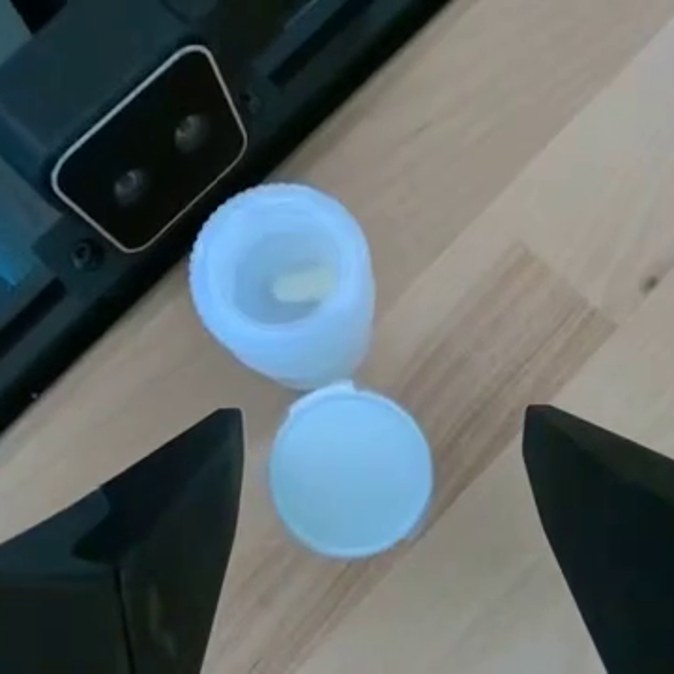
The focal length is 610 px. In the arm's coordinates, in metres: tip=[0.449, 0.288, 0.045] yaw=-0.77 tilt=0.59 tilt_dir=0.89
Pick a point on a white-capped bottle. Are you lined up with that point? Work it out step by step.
White-capped bottle: pixel (351, 467)
Spot straight below the gripper: (396, 434)
Gap right in the picture ≈ -0.007 m
Gap up in the picture ≈ -0.006 m
Picture right, in the arm's axes = (cos(yaw), sin(yaw)) = (cos(-0.77), sin(-0.77)) = (0.718, -0.696)
Picture up, in the arm's axes = (-sin(yaw), cos(yaw)) = (0.696, 0.718)
Move = gap right × picture right + gap up × picture up = -0.007 × (0.718, -0.696) + (-0.006) × (0.696, 0.718) = (-0.009, 0.001) m
Target = tip + move = (0.449, 0.288) + (-0.009, 0.001) = (0.440, 0.289) m
Length of the move = √((-0.009)² + 0.001²) = 0.009 m
Lined up (within 0.02 m)? 0.009 < 0.02, so yes
